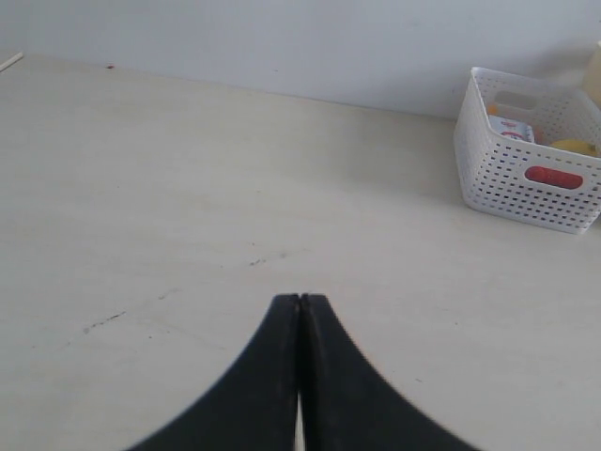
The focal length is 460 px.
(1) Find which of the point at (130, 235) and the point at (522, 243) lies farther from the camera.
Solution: the point at (522, 243)
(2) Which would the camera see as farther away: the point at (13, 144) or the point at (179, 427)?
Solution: the point at (13, 144)
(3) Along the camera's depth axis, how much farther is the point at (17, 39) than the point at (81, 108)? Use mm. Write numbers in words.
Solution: eighty-eight millimetres
